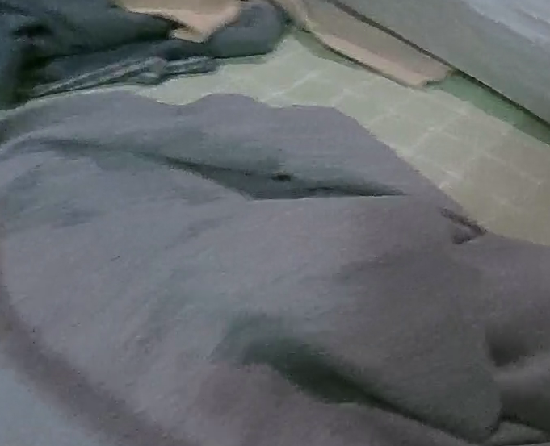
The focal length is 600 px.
Q1. How far is the spot at (245,6) to the spot at (384,162)?
(A) 8.1 cm (B) 50.9 cm (C) 27.6 cm (D) 14.9 cm
A1. (C) 27.6 cm

Q2. What's the spatial distance between the spot at (531,352) and the spot at (182,28)?
(A) 80.0 cm (B) 38.7 cm
A2. (B) 38.7 cm

Q3. Distance of the spot at (384,162) from the lens?
(A) 6.8 cm (B) 33.2 cm (C) 11.5 cm (D) 19.5 cm
A3. (B) 33.2 cm

Q4. What distance separates the spot at (49,201) from the camera?
(A) 105.2 cm (B) 30.7 cm (C) 56.8 cm
A4. (B) 30.7 cm

Q5. Which lies at a shorter distance from the camera: the spot at (182,28) or the spot at (329,25)?
(A) the spot at (182,28) (B) the spot at (329,25)
A5. (A) the spot at (182,28)

Q6. Tell me the distance from the viewpoint to the spot at (531,352).
(A) 33.8 cm (B) 24.0 cm (C) 17.1 cm
A6. (B) 24.0 cm

Q7. What's the camera depth reading for the spot at (236,54)?
(A) 91.5 cm (B) 52.0 cm (C) 16.8 cm (D) 29.6 cm
A7. (B) 52.0 cm

